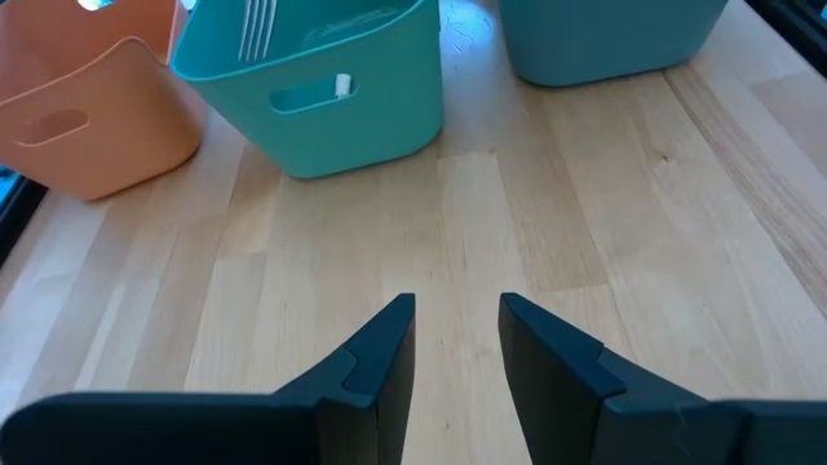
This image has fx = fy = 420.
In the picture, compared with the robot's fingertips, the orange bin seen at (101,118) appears higher.
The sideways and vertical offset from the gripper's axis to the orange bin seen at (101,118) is 277 mm to the left and 31 mm up.
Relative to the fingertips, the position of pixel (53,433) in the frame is lower.
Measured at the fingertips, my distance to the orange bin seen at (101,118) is 385 mm.
